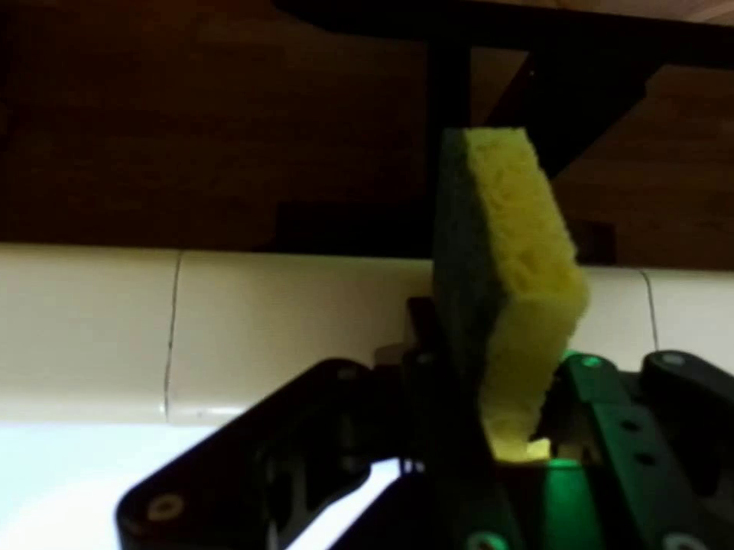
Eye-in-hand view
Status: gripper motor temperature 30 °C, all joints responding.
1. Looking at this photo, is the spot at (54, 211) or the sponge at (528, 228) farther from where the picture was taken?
spot at (54, 211)
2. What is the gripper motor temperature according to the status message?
30 °C
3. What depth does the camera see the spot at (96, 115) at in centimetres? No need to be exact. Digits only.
110
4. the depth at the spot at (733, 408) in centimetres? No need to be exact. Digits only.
11
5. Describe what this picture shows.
A black gripper holds a yellow sponge with a darker scouring side near a cream tiled edge, with a dark wooden floor beyond it.
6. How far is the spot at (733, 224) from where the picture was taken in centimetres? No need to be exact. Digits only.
125
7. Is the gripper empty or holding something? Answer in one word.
Holding
